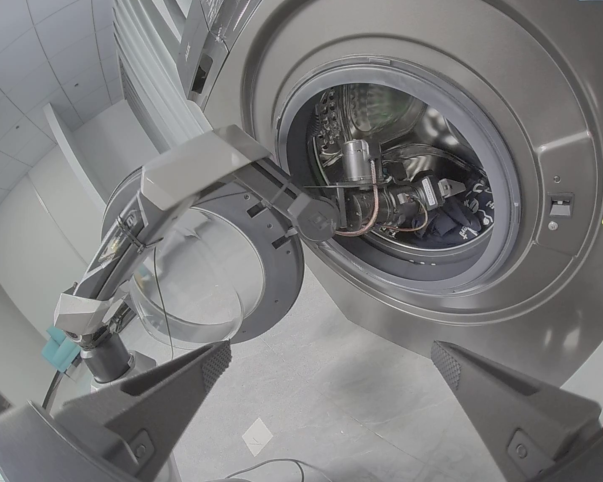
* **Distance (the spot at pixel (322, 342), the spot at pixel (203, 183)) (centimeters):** 63.9
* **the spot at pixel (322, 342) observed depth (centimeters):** 69.6
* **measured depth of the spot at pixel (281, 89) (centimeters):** 22.8
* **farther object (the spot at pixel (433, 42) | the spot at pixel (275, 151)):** spot at pixel (275, 151)
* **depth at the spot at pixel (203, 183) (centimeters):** 23.4
